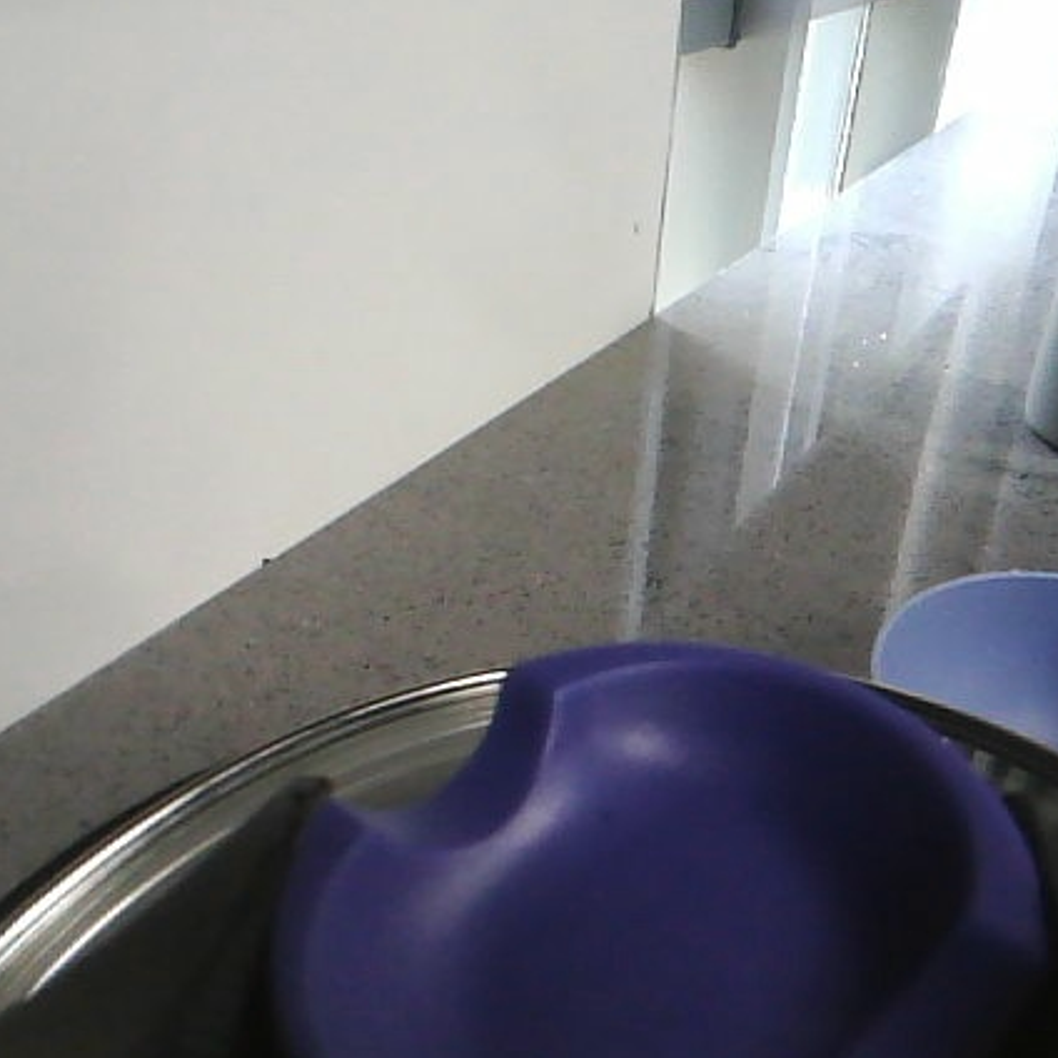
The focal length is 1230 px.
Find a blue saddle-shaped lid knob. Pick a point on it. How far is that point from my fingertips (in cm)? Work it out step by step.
Where the fingertips would meet: at (645, 871), depth ~ 11.6 cm
Blue saddle-shaped lid knob: at (712, 919), depth ~ 9.7 cm
Ahead = object depth - fingertip depth = 9.7 - 11.6 = -1.9 cm
Right of the fingertips ~ 0.5 cm
Down from the fingertips ~ -0.2 cm
Total distance = sqrt(ahead**2 + right**2 + down**2) = sqrt((-1.9)**2 + 0.5**2 + (-0.2)**2) = 2.0 cm
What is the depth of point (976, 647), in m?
0.412
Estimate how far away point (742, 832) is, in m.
0.103
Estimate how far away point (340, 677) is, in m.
0.441
